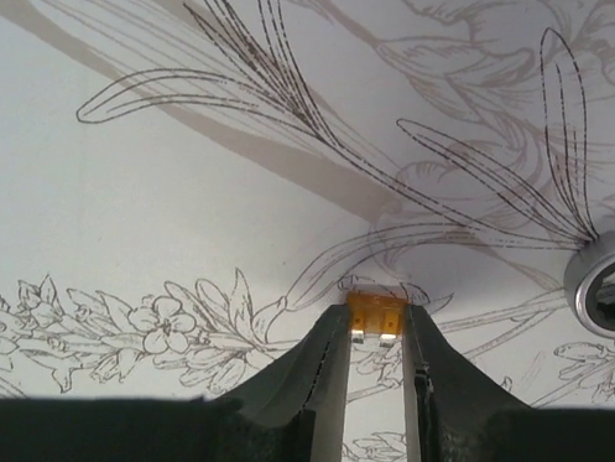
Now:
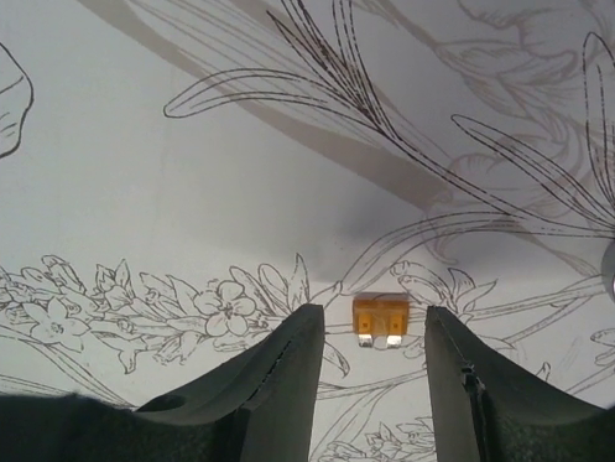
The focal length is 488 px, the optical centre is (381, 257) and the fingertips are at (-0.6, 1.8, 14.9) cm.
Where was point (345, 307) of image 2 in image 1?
[292, 322]
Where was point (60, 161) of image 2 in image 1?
out of view
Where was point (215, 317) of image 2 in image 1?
[153, 334]
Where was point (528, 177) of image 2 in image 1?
[484, 186]
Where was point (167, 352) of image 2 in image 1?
[104, 370]
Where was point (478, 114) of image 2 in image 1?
[426, 118]
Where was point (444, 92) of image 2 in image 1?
[388, 94]
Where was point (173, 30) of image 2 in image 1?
[80, 25]
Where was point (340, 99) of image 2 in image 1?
[273, 103]
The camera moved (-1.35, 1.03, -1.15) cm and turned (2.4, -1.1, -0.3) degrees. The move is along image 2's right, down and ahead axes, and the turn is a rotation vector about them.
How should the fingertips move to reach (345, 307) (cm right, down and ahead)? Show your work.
Same point in image 1: (292, 322)
Lens distortion: small
With the camera's turn undone = (292, 322) rotated by (-2.4, 1.1, 0.3) degrees = (301, 342)
Disparity in x = 301 - 345 = -44 px
Pixels from centre = 301 - 381 = -80 px
Depth = (focal length * move right - pixels from centre * move ahead) / disparity = (488 * (-1.35) - (-80) * (-1.15)) / (-44) = (-658.8 - 92) / (-44) = -750.8 / (-44) = 17.1 cm
Right of the camera = (x - centre x) * depth / focal length = (345 - 381) * 17.1 / 488 = -1.3 cm
Down from the camera = (y - centre y) * depth / focal length = (307 - 257) * 17.1 / 488 = 1.8 cm
Offset = (right, down, depth) - fingertips = (-1.3, 1.8, 17.1) - (-0.6, 1.8, 14.9) = (-0.7, 0.0, 2.2) cm
Would closing now pinch that exact spot? maybe
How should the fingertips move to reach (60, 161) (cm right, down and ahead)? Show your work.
Same point in image 1: out of view, so can't triangulate
Estimated depth ≈ 14.4 cm
Right of the camera = (x - centre x) * depth / focal length = (60 - 381) * 14.4 / 488 = -9.5 cm
Down from the camera = (y - centre y) * depth / focal length = (161 - 257) * 14.4 / 488 = -2.8 cm
Offset = (right, down, depth) - fingertips = (-9.5, -2.8, 14.4) - (-0.6, 1.8, 14.9) = (-8.9, -4.6, -0.5) cm
Would closing now pinch that exact spot? no
